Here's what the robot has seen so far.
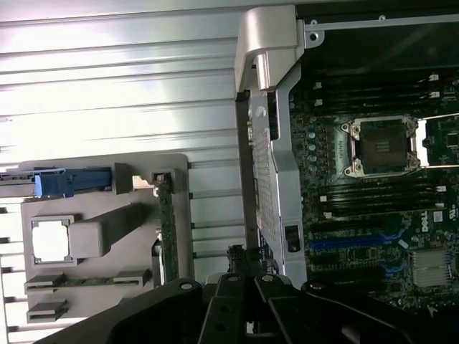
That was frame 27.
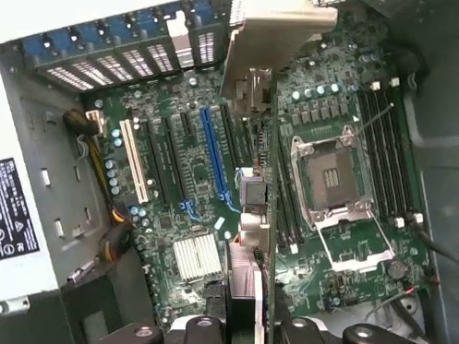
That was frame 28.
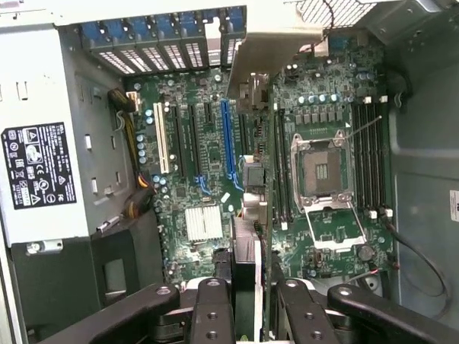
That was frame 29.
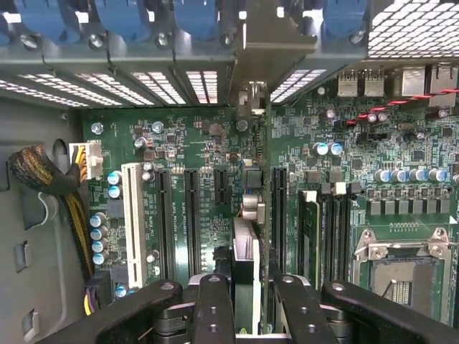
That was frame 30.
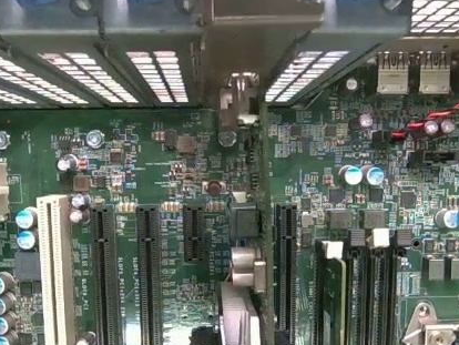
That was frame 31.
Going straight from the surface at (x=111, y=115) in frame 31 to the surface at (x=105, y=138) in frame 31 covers 0.4in.
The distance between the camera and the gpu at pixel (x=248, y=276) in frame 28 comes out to 5.1in.
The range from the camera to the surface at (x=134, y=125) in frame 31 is 7.7in.
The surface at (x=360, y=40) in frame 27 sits 9.0in from the camera.
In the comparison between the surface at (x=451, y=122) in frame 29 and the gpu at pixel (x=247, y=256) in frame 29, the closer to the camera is the gpu at pixel (x=247, y=256) in frame 29.
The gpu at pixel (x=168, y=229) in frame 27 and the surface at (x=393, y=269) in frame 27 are 11.3in apart.
